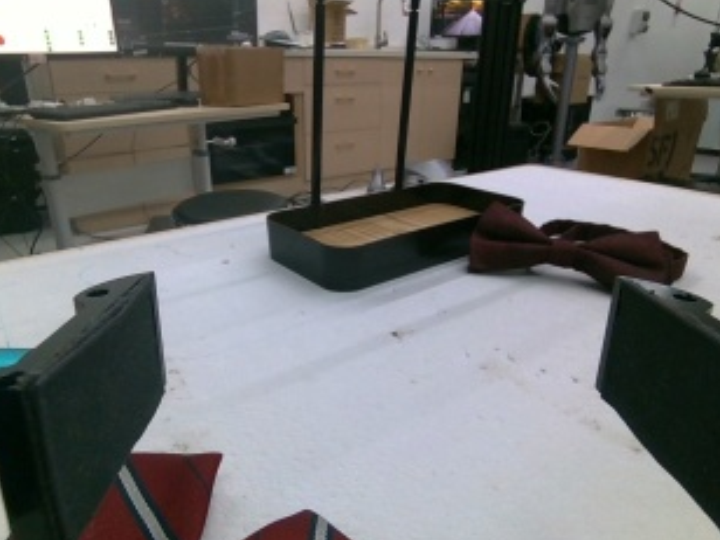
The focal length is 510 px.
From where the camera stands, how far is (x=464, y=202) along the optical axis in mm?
472

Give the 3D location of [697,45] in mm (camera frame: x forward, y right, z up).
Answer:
(3961, 2536, 1690)

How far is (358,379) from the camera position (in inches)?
9.28

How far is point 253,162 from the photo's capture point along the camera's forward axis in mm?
2829

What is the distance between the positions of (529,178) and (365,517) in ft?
1.846

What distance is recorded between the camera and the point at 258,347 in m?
0.259

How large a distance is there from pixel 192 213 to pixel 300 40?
200.3 cm

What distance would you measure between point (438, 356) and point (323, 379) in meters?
0.060

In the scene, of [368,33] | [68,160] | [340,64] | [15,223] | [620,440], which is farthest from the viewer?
[368,33]

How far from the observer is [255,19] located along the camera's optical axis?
1892 mm

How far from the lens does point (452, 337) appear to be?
0.273 metres

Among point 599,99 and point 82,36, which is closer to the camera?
point 82,36

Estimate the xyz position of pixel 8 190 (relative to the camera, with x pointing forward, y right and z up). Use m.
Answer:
(2.260, -1.640, 0.371)

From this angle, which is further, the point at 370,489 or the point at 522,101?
the point at 522,101

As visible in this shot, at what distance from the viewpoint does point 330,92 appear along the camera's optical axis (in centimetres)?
292.6

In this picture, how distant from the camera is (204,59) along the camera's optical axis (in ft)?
5.271

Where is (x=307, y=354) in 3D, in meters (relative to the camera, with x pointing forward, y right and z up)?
(0.254, -0.027, -0.042)

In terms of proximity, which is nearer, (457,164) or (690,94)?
(690,94)

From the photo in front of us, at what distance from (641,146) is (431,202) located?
200.8 centimetres

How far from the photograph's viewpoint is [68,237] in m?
1.673

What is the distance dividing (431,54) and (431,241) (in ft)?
10.712

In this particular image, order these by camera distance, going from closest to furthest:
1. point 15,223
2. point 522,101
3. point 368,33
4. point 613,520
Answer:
1. point 613,520
2. point 15,223
3. point 368,33
4. point 522,101

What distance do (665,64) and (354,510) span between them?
495.8 centimetres
